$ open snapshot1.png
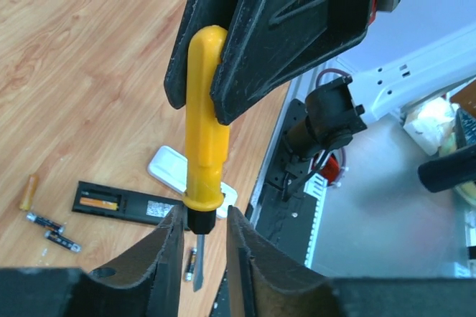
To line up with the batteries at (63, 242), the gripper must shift left.
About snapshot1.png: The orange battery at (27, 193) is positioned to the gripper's left.
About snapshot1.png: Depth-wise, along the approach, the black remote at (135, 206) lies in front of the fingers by 134 mm.
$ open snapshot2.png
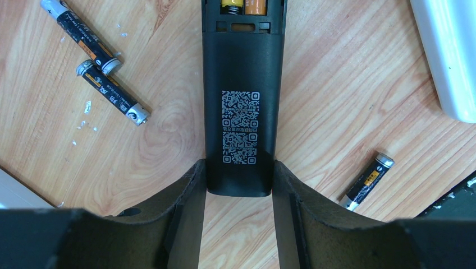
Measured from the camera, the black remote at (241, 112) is 124 mm away.
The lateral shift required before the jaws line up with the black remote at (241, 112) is 1 mm right.
